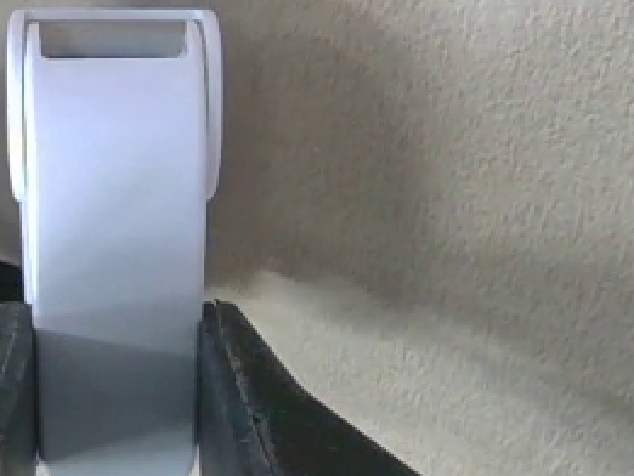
Question: Work out how far the point at (207, 1) is from the camera's viewpoint. Report lengths in mm.
Answer: 159 mm.

Question: How distant is the point at (207, 1) from the point at (610, 246)? Report lengths in mm.
Answer: 67 mm.

Question: Determine the distance from the point at (115, 443) to the point at (389, 197). Report lengths in mm.
Answer: 52 mm.

Question: What's the spatial distance between the point at (346, 316) and the point at (280, 324)? Report lengths in mm.
Answer: 14 mm.

